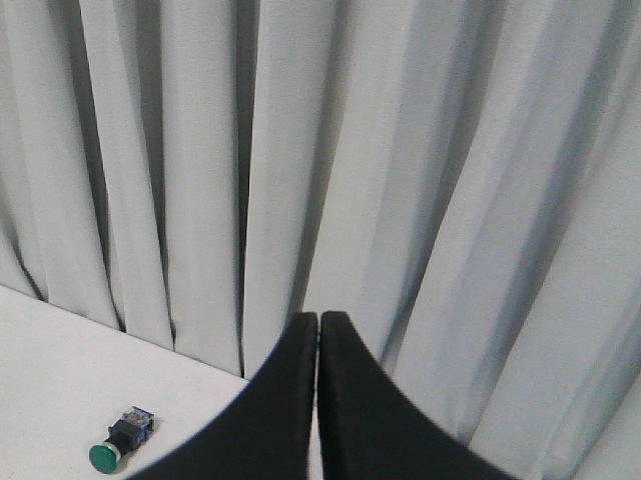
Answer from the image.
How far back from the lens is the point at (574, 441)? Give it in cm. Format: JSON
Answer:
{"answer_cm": 59.4}
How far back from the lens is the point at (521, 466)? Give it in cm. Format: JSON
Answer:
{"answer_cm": 61.2}
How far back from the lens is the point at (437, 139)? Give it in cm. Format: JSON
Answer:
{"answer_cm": 48.4}
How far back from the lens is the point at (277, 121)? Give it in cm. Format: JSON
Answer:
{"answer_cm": 50.8}
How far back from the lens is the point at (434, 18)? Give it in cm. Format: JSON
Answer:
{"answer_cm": 42.1}
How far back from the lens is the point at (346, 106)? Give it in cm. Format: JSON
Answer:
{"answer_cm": 49.1}
